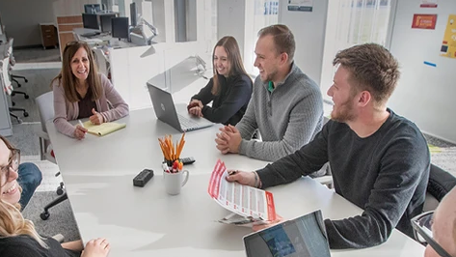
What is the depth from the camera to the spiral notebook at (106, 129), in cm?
260.4
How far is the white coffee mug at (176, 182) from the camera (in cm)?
175.0
